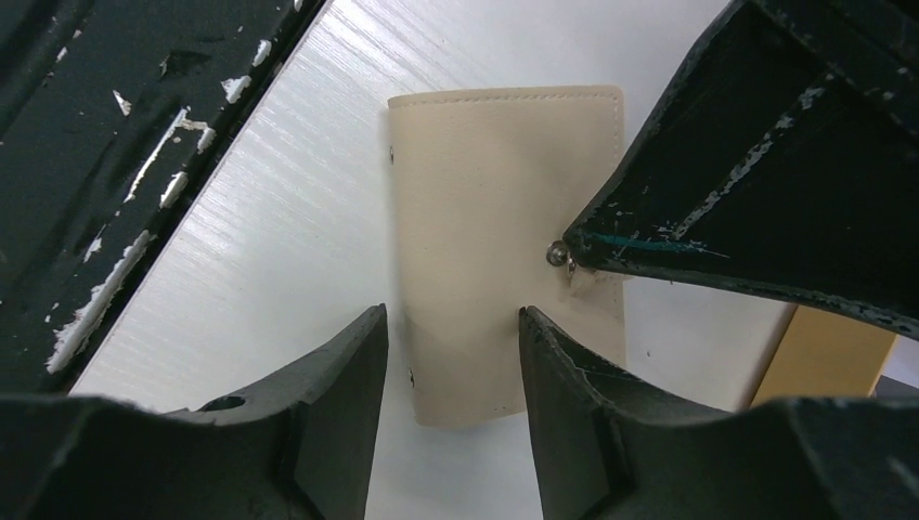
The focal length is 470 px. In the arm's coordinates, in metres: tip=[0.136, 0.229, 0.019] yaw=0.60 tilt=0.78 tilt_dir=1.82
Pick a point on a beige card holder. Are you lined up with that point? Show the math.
Beige card holder: pixel (508, 152)
Where the gripper would land if lowered straight down: (452, 314)
Error right in the picture ≈ 0.016 m
Error up in the picture ≈ 0.051 m
Picture right, in the arm's axes = (cos(yaw), sin(yaw)) = (cos(0.60), sin(0.60)) = (0.825, 0.565)
Picture up, in the arm's axes = (-sin(yaw), cos(yaw)) = (-0.565, 0.825)
Move = error right × picture right + error up × picture up = 0.016 × (0.825, 0.565) + 0.051 × (-0.565, 0.825) = (-0.016, 0.051) m
Goal = tip + move = (0.136, 0.229) + (-0.016, 0.051) = (0.120, 0.280) m
Length of the move = √((-0.016)² + 0.051²) = 0.053 m
Lined up (within 0.02 m)? 0.053 ≥ 0.02, so no
